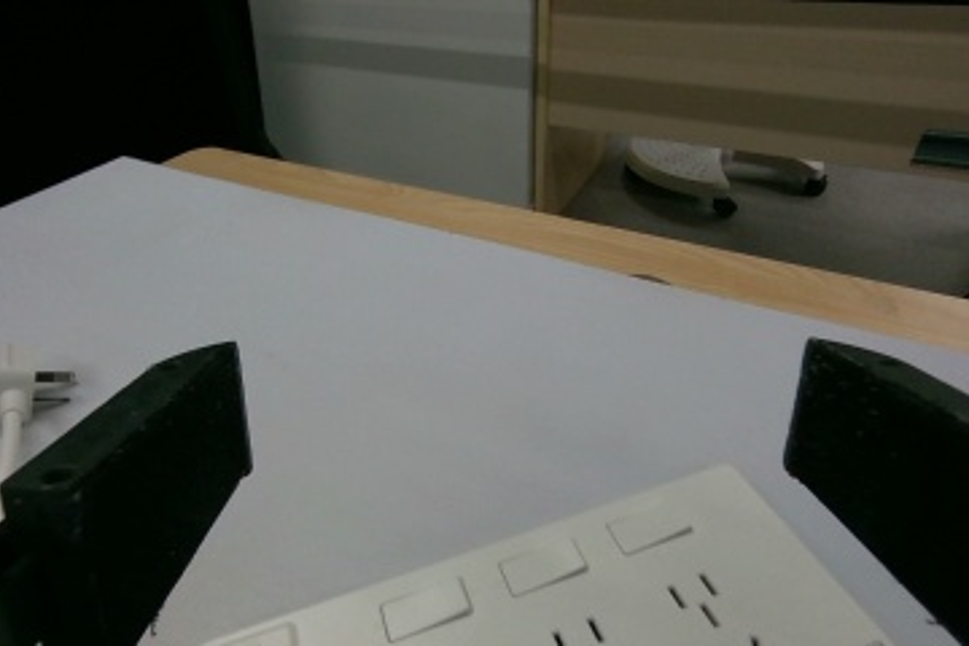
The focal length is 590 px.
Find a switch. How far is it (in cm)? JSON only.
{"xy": [550, 563], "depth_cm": 20.8}
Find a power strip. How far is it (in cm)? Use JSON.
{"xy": [676, 566], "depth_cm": 20.5}
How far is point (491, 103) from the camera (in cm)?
142.2
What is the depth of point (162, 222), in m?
0.49
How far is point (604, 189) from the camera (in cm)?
181.3
